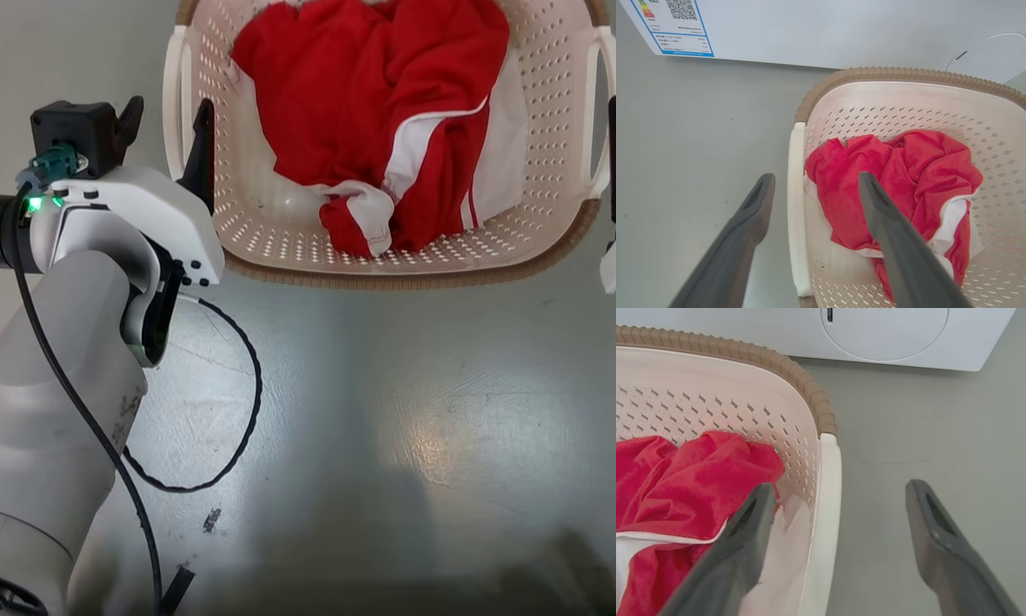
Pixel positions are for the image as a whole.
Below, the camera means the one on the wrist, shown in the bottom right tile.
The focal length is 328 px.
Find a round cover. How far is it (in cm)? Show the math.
Pixel: (883, 310)
Endpoints: (822, 310), (947, 310)
Apparent span = 947 - 822 = 125 px
Physical span: about 12.2 cm
Distance = focal length * physical span / apparent span = 328 * 12.2 / 125 = 32.0 cm
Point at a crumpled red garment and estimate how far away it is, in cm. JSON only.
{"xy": [675, 488], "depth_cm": 20.9}
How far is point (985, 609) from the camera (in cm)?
6.4
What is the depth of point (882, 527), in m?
0.291
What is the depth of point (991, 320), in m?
0.316
